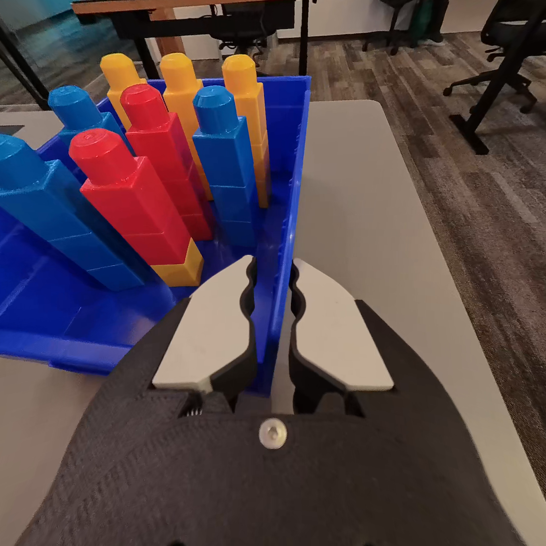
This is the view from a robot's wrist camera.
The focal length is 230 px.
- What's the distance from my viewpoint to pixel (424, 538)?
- 0.04 m from the camera.
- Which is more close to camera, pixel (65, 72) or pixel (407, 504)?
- It looks like pixel (407, 504) is nearer.
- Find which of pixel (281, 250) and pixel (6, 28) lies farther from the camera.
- The more distant is pixel (6, 28).
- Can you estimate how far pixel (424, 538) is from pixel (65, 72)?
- My estimate is 5.08 m.
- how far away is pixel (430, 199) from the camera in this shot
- Its depth is about 1.41 m.
